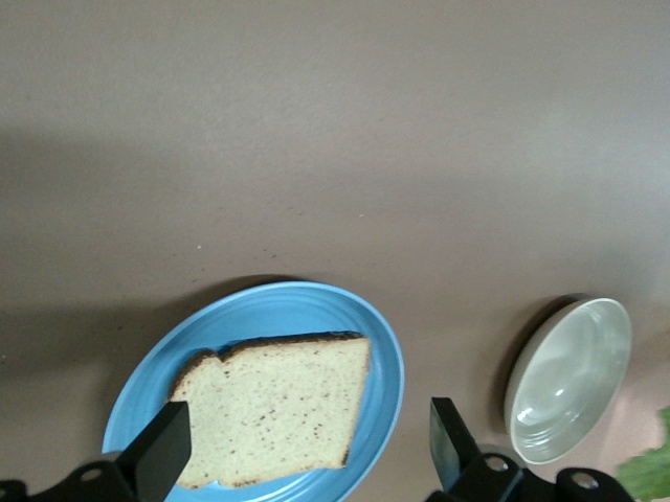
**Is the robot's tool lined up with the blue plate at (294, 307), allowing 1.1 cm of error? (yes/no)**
No.

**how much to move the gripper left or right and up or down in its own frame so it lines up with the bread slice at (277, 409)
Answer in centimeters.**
It's 2.9 cm to the left and 4.7 cm down.

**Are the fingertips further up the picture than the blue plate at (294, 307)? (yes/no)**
No.

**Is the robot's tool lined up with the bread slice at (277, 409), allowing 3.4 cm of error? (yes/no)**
No.

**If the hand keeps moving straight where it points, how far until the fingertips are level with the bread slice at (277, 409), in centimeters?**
9.6 cm from the fingertips.

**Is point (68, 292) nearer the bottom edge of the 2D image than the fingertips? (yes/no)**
No.

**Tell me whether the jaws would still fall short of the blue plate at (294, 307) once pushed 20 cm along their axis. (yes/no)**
No.

